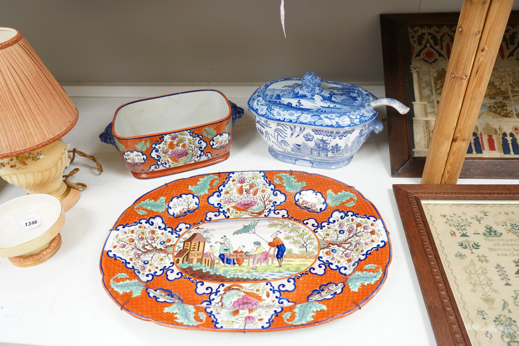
End to end, the blue and white tureen spans about 1.1 ft.
End to end, the oval meat platter spans about 1.9 ft.
